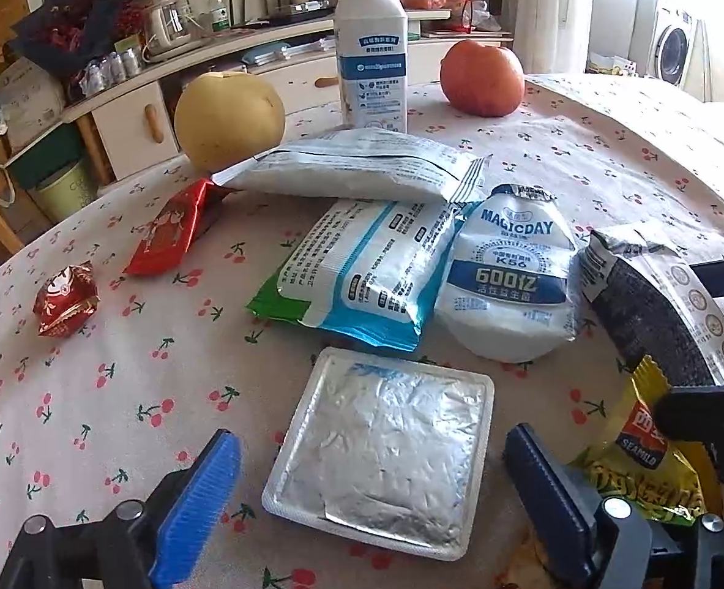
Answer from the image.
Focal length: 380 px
Camera distance of the white bottle at [371, 54]? (Unit: cm) Answer in a sentence.
I'd estimate 22.3 cm.
What's the distance to the cabinet at [145, 120] from the camera position? (Unit: cm) Tell me briefly.
100.2 cm from the camera.
What is the depth value of the yellow snack bag at [647, 470]? (Unit: cm) Answer in a sentence.
I'd estimate 8.1 cm.
Camera distance of the silver pouch at [359, 166]? (Unit: cm) Answer in a sentence.
Its depth is about 17.9 cm.
Say the depth of the blue-white wrapper at [371, 273]. (Unit: cm) Tell me briefly.
Roughly 14.2 cm.
depth check: the yellow pear at [228, 117] vs the cherry cloth at [90, 395], which is farther
Tell me briefly.
Looks like the yellow pear.
How far away does the flat foil-lidded tray at [384, 452] sit from the point where this was shot? (Unit: cm) Answer in a sentence.
The camera is 10.9 cm from the flat foil-lidded tray at [384, 452].
Can you tell how far the red apple at [481, 77] is from the camera? (Unit: cm) Tell me briefly.
27.3 cm from the camera.
